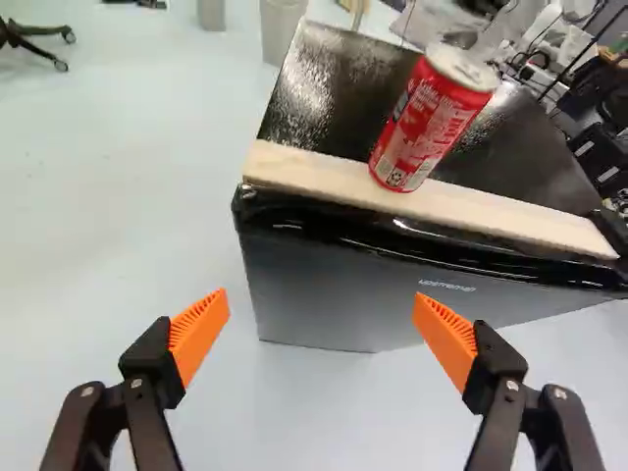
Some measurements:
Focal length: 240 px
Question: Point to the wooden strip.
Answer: (314,178)

